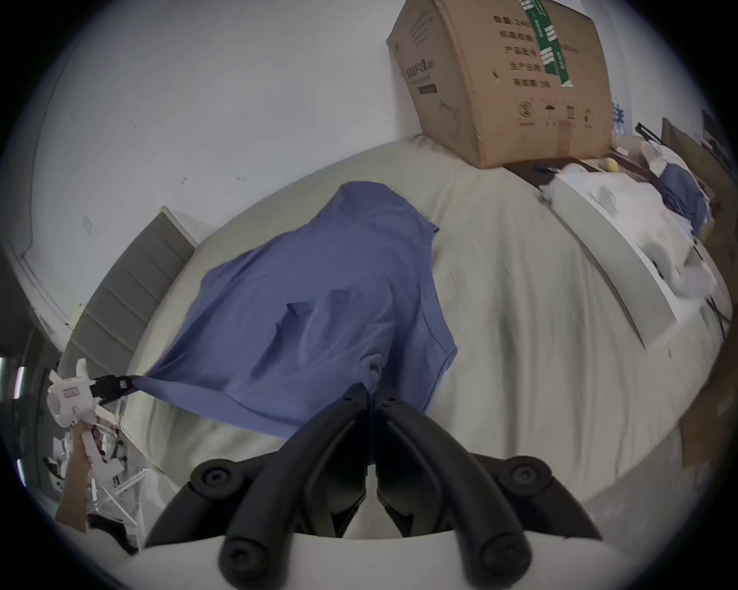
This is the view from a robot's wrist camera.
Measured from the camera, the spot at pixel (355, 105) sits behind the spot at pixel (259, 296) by thirty-seven centimetres.
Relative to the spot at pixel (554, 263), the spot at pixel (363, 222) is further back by eighteen centimetres.
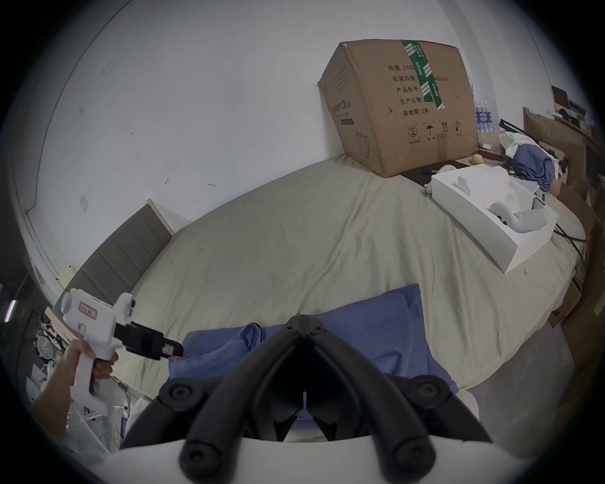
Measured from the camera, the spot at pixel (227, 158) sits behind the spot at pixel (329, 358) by one hundred centimetres.
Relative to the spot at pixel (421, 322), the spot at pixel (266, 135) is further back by eighty-three centimetres.
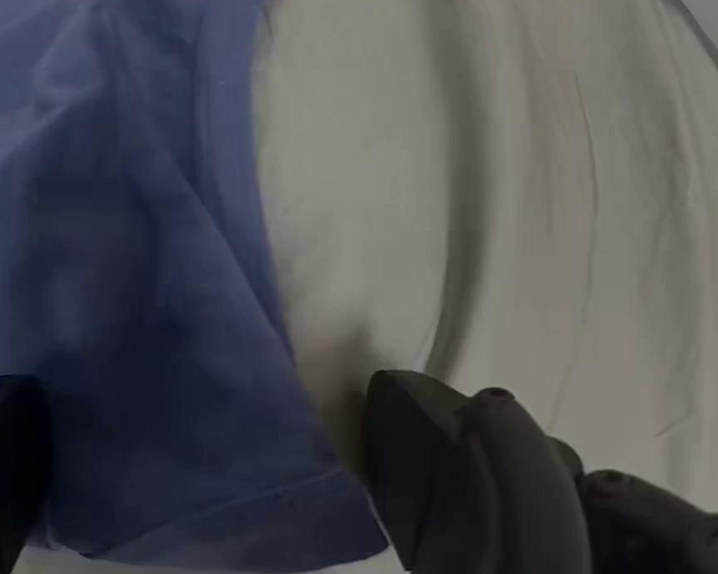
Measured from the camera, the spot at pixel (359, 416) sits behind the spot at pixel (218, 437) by three centimetres.
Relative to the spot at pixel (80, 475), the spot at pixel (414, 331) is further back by four centimetres.
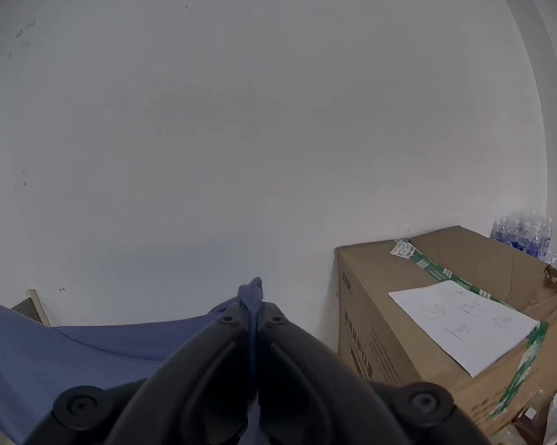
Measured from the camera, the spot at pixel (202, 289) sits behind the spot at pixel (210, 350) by eighty-one centimetres.
